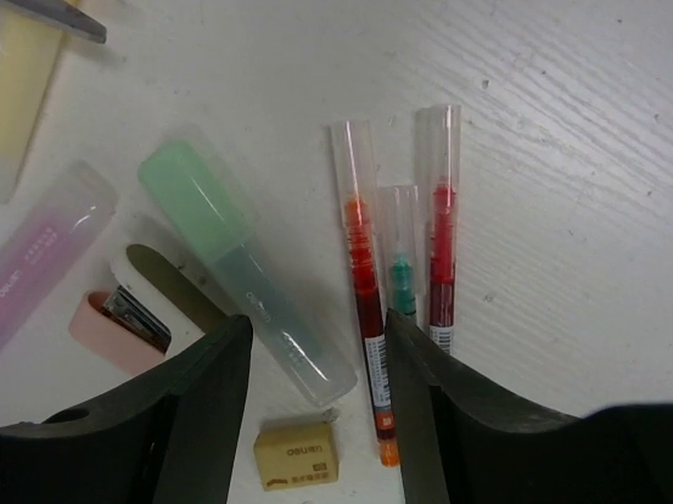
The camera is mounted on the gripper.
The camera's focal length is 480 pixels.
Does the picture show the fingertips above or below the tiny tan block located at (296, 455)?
Above.
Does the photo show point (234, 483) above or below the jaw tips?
Below.
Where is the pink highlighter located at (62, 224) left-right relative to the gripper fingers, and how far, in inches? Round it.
4 in to the left.
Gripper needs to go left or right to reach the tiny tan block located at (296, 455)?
Left.
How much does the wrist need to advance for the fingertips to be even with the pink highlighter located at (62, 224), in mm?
Around 56 mm.
